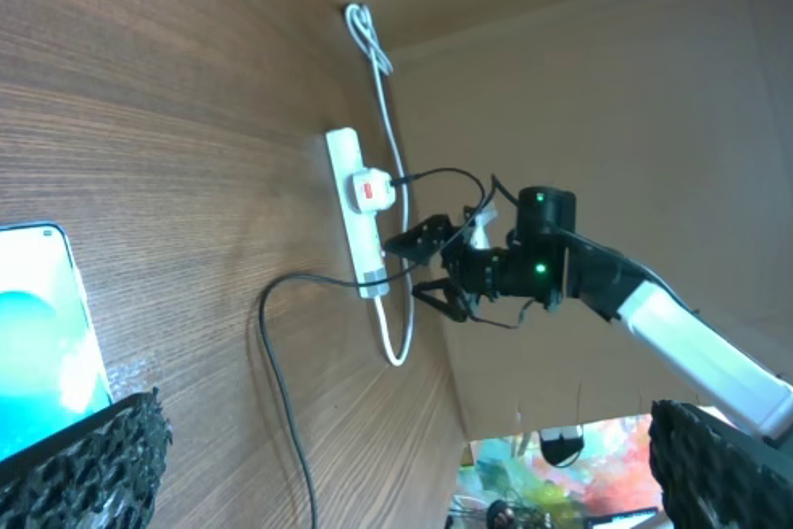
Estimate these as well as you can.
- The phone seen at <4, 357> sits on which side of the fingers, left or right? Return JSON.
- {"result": "left"}
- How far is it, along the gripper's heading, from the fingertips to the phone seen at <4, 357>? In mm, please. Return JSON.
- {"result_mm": 91}
